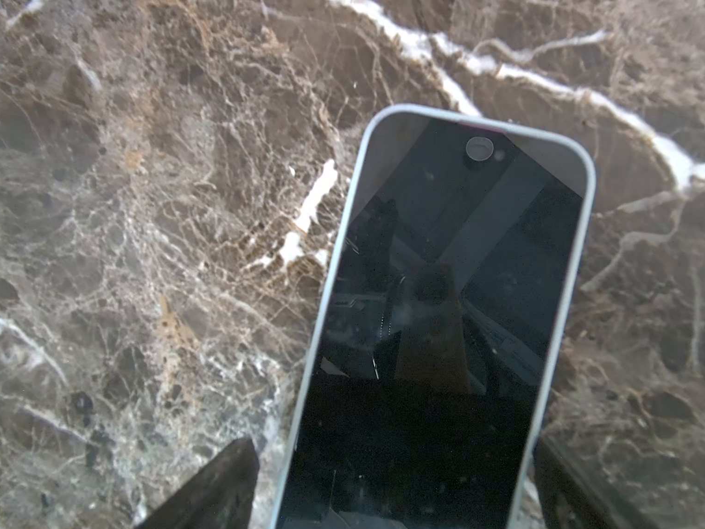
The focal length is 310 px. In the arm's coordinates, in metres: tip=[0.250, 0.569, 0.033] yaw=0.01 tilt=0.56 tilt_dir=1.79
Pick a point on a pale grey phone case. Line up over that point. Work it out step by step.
Pale grey phone case: pixel (588, 193)
Going straight down, the gripper lands at: (394, 444)
Offset right in the picture ≈ 0.060 m
Offset up in the picture ≈ 0.072 m
Picture right, in the arm's axes = (cos(yaw), sin(yaw)) = (cos(0.01), sin(0.01)) = (1.000, 0.010)
Picture up, in the arm's axes = (-sin(yaw), cos(yaw)) = (-0.010, 1.000)
Move = offset right × picture right + offset up × picture up = 0.060 × (1.000, 0.010) + 0.072 × (-0.010, 1.000) = (0.059, 0.073) m
New position = tip + move = (0.250, 0.569) + (0.059, 0.073) = (0.309, 0.642) m
Length of the move = √(0.059² + 0.073²) = 0.094 m
Lined up already (within 0.02 m)? 0.094 ≥ 0.02, so no
